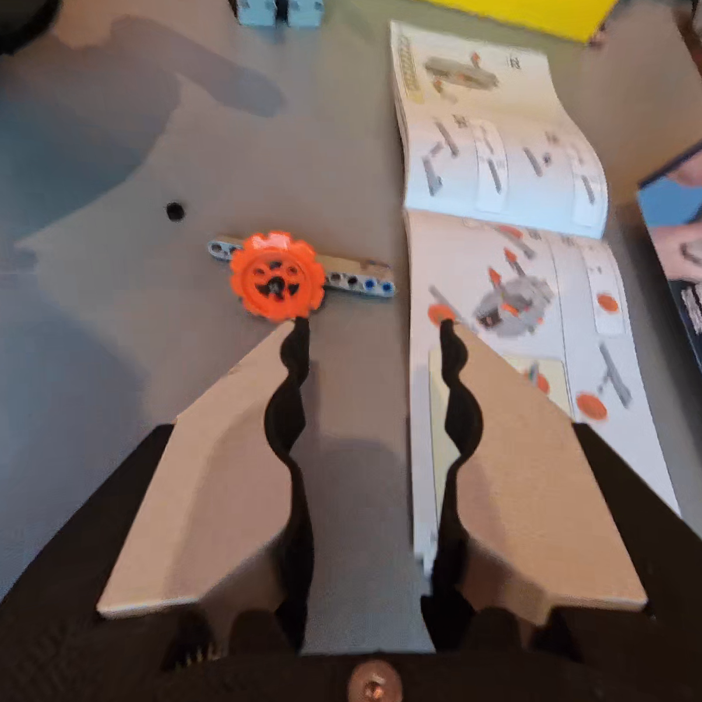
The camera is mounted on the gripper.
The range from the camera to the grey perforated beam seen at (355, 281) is 225 millimetres.
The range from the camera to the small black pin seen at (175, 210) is 236 millimetres.
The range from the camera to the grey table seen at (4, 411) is 183 millimetres.
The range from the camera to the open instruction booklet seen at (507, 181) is 266 millimetres.
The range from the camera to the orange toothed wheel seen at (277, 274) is 203 millimetres.
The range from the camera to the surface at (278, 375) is 108 millimetres.
